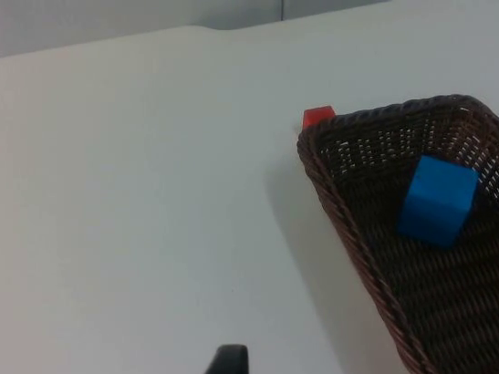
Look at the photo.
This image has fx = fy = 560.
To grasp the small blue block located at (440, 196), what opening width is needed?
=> 0.050 m.
